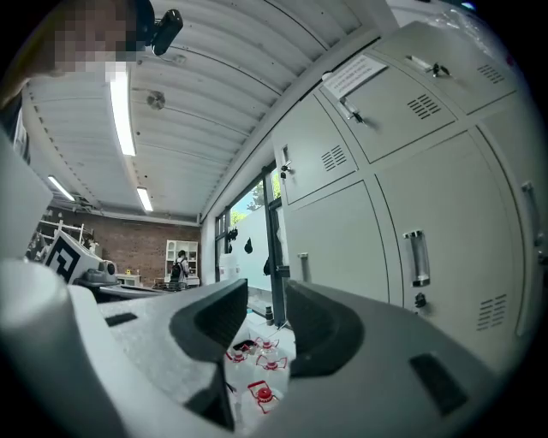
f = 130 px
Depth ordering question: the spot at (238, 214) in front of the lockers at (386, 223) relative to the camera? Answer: no
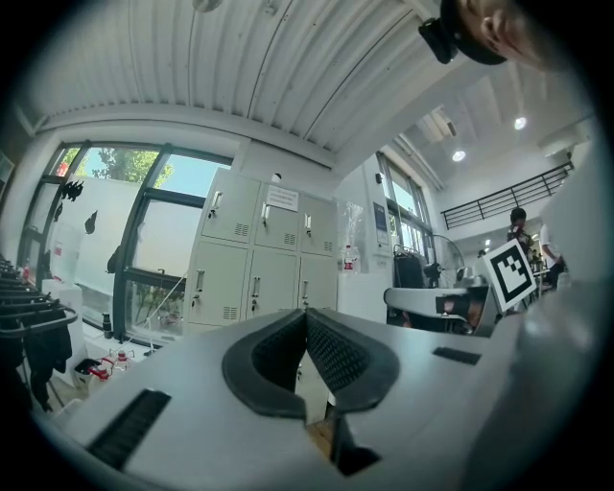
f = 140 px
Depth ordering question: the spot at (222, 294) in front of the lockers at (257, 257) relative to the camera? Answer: yes
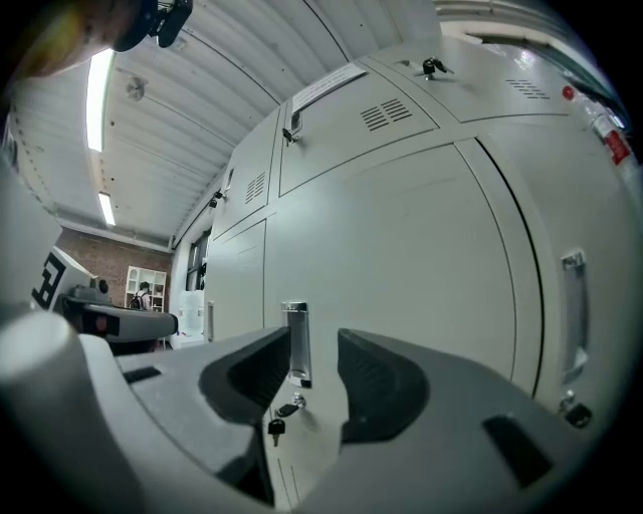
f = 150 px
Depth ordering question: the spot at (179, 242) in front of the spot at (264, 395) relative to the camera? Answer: no
